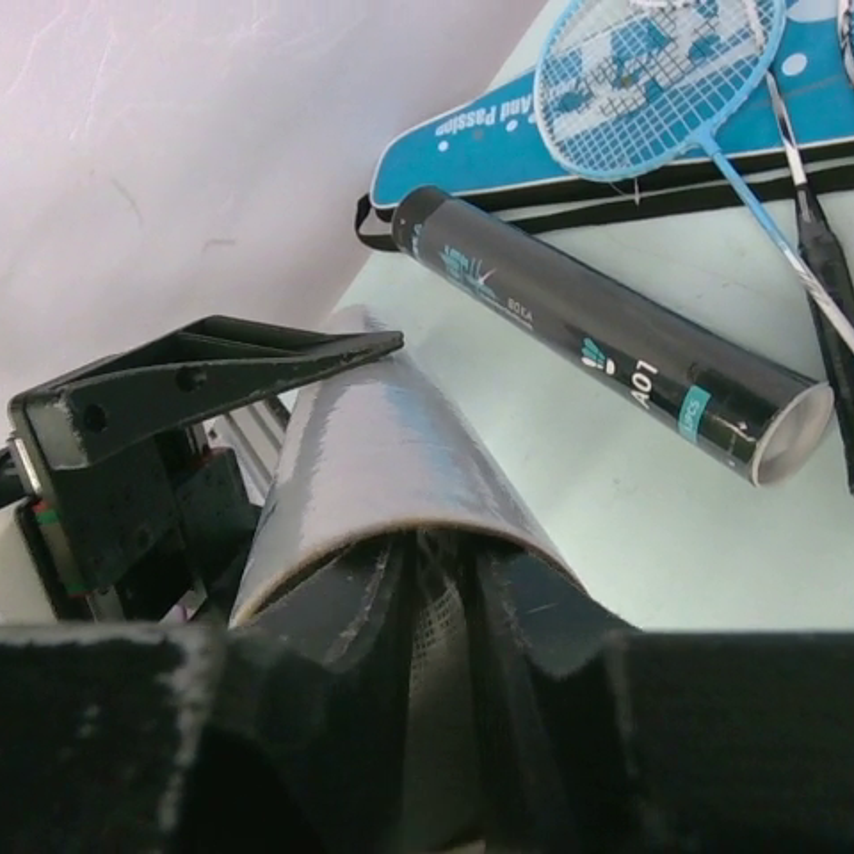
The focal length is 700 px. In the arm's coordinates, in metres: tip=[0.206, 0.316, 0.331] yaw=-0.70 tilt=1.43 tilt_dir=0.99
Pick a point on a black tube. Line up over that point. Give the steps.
Black tube: pixel (596, 330)
Going straight down, the gripper lands at: (438, 509)
Gap right in the image ≈ -0.062 m (as if seen from straight overhead; perspective puts the point's pixel right of the landing spot)
Gap up in the image ≈ 0.217 m
Image right, in the arm's axes = (cos(yaw), sin(yaw)) = (cos(-0.70), sin(-0.70)) = (0.765, -0.644)
Image up, in the arm's axes = (-sin(yaw), cos(yaw)) = (0.644, 0.765)
Move = gap right × image right + gap up × image up = -0.062 × (0.765, -0.644) + 0.217 × (0.644, 0.765) = (0.092, 0.206) m
New position = tip + move = (0.206, 0.316) + (0.092, 0.206) = (0.298, 0.522) m
Distance to move = √(0.092² + 0.206²) = 0.226 m
Lined up to begin with (within 0.02 m)? 0.226 ≥ 0.02, so no
